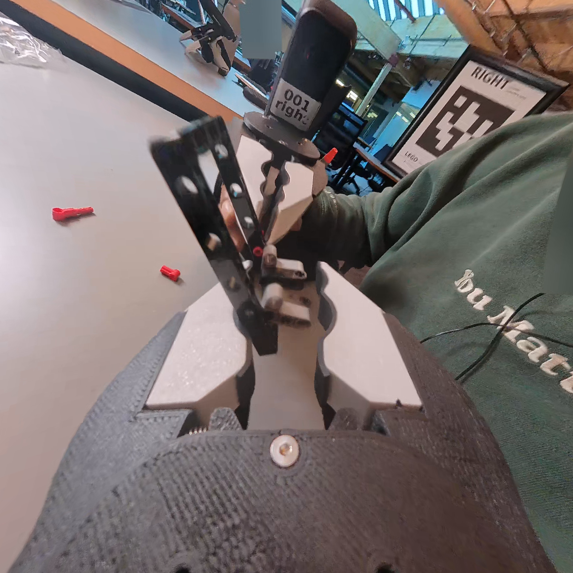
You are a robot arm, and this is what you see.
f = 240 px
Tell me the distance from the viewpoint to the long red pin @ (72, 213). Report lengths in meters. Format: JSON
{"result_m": 0.207}
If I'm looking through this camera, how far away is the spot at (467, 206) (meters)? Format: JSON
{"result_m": 0.259}
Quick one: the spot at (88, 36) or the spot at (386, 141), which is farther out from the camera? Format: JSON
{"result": "spot at (386, 141)"}
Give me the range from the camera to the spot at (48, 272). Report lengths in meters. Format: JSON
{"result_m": 0.171}
